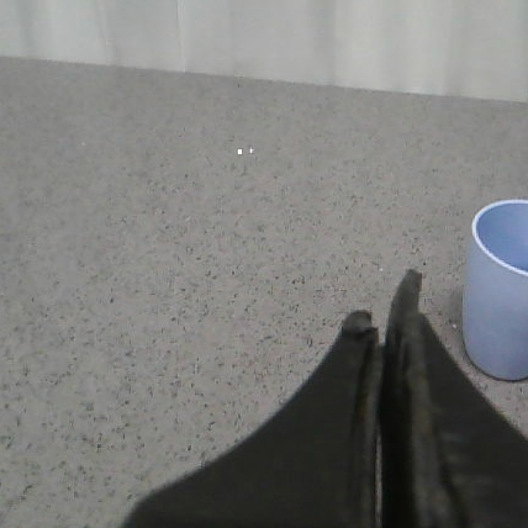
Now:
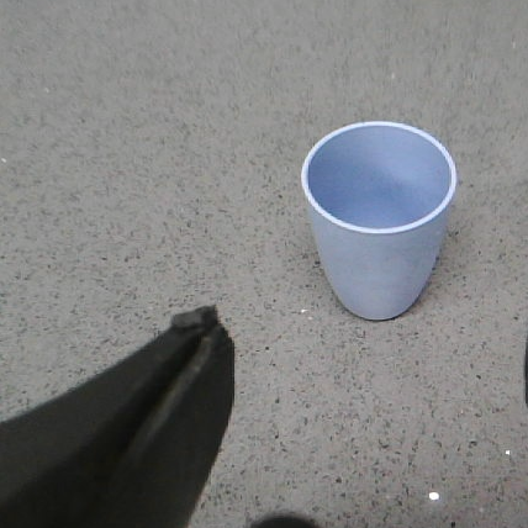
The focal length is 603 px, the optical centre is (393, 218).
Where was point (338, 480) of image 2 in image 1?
hidden
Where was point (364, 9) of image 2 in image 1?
[513, 141]
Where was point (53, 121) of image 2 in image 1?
[253, 172]
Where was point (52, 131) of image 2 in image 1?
[251, 179]
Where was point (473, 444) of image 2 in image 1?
out of view
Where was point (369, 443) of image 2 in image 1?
hidden
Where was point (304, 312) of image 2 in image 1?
hidden
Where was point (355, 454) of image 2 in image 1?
hidden
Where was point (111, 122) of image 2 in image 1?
[297, 182]
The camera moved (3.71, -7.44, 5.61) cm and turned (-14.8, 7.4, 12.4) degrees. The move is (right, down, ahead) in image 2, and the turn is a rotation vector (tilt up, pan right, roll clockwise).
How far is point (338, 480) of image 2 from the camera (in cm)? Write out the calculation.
In image 1: hidden, so can't triangulate
Estimated depth: about 31.2 cm
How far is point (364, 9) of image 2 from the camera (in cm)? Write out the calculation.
In image 1: (513, 141)
Lens distortion: small
With the camera's turn undone = (513, 141) rotated by (14.8, -7.4, -12.4) degrees = (402, -41)
Shift in y = -41 - 9 = -50 px
Pixels from centre = -41 - 218 = -259 px
Depth = (focal length * move down - pixels from centre * move ahead) / shift = (603 * (-7.44) - (-259) * 5.61) / (-50) = (-4486.32 - (-1452.99)) / (-50) = -3033.33 / (-50) = 60.7 cm
